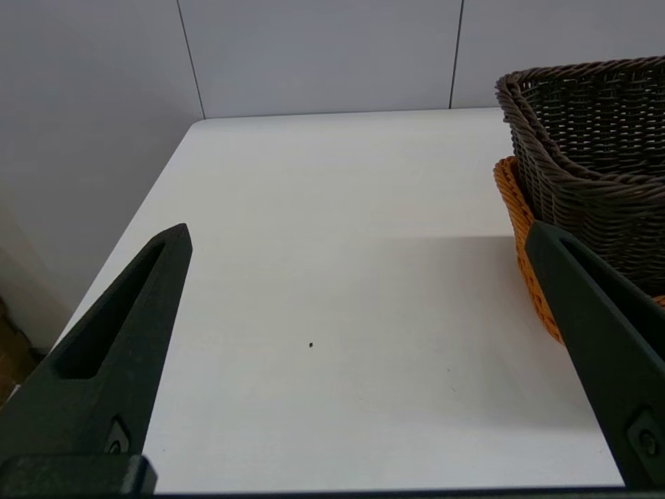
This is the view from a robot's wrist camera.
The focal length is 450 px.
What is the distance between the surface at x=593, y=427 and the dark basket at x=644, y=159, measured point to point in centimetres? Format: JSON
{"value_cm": 25.3}
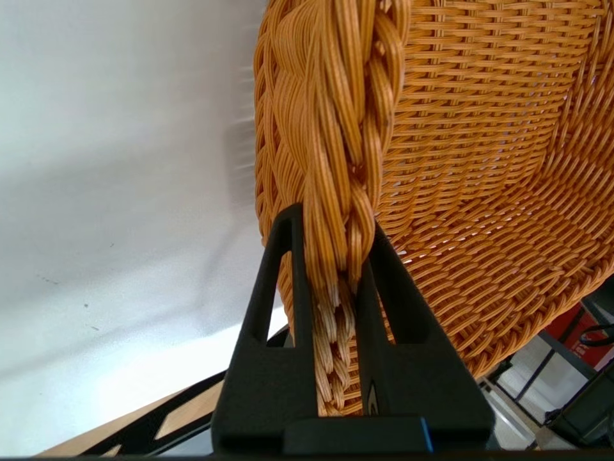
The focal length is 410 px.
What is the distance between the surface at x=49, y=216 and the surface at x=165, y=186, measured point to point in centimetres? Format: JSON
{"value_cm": 4.6}
